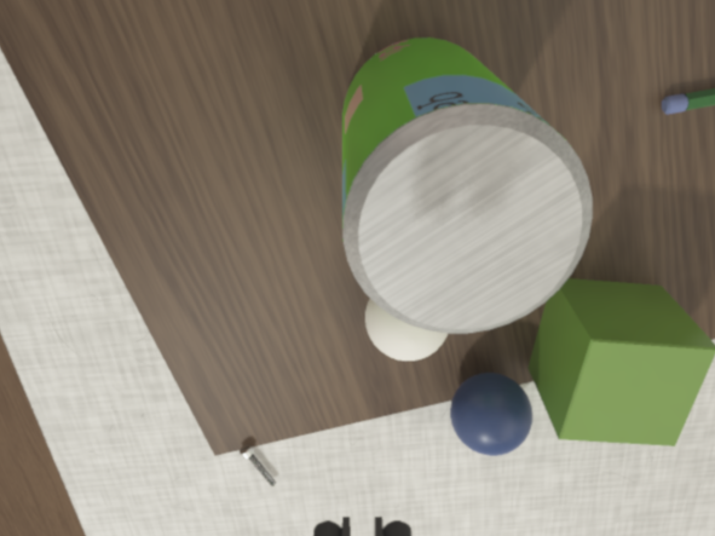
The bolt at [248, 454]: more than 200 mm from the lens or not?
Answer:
yes
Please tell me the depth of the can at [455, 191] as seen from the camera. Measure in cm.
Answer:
15.7 cm
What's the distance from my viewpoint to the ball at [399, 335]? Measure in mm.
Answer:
277 mm
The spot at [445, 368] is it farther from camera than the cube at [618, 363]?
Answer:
yes
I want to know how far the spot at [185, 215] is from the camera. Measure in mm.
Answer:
290 mm
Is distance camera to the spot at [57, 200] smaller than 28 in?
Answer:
yes
